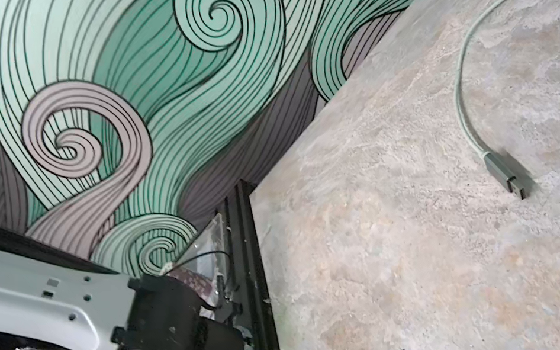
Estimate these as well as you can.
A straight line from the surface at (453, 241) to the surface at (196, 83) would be 18 in long.
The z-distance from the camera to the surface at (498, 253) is 11 in.
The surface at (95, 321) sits 14 in from the camera.
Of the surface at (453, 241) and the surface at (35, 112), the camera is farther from the surface at (35, 112).
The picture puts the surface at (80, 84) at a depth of 24 in.
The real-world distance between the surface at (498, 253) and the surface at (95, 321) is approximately 13 in.
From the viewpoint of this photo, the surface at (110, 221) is 29 in away.
